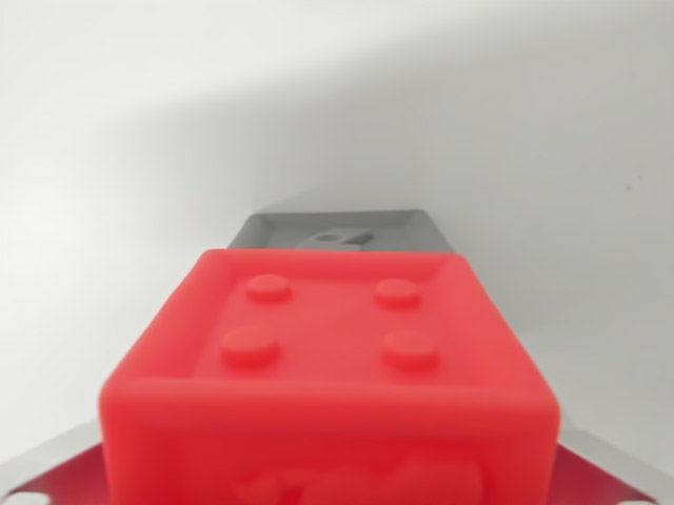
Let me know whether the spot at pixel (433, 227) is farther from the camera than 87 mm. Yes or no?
yes
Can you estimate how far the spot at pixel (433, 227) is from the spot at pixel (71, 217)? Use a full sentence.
The distance separating the spot at pixel (71, 217) and the spot at pixel (433, 227) is roughly 110 mm.
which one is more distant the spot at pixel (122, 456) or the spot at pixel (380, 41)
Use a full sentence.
Depth comparison of the spot at pixel (122, 456) and the spot at pixel (380, 41): the farther is the spot at pixel (380, 41).
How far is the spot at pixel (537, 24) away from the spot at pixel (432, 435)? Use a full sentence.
Going straight from the spot at pixel (537, 24) to the spot at pixel (432, 435) covers 126 mm.
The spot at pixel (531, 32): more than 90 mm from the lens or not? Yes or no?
yes
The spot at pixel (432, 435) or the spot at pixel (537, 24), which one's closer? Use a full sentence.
Between the spot at pixel (537, 24) and the spot at pixel (432, 435), the one closer to the camera is the spot at pixel (432, 435).
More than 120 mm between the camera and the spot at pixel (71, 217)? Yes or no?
yes
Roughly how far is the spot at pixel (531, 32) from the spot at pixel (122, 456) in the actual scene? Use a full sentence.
A straight line from the spot at pixel (531, 32) to the spot at pixel (122, 456) would be 144 mm long.
